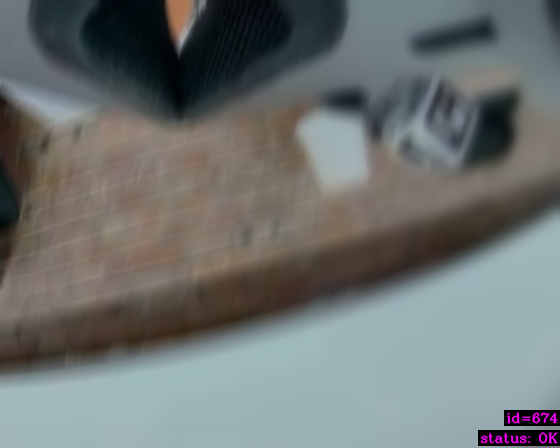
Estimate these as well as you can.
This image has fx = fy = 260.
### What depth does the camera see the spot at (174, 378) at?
Around 52.8 centimeters.

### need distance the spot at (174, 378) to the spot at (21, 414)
About 50.8 centimeters, straight-line.

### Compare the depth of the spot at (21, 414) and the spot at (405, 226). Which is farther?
the spot at (405, 226)

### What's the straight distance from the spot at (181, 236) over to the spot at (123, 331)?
They're about 33.1 centimeters apart.

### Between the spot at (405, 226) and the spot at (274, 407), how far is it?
They're about 68.9 centimeters apart.

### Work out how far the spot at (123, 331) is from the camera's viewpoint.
It's about 60.3 centimeters away.

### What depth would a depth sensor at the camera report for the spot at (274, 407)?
About 61.4 centimeters from the camera.

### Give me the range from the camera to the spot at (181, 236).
Around 66.6 centimeters.

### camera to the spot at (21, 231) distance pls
50.3 centimeters.

